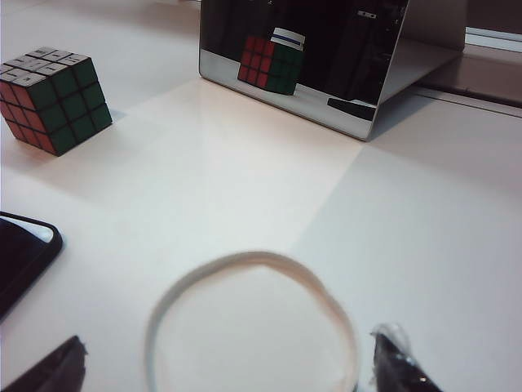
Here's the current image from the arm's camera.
If air were blown at the phone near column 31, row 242 from the photo's middle outward, which way would the phone be pushed, right or left?
Left
Which side edge, left or right, could the phone reach only after the longer sideways trip?
Right
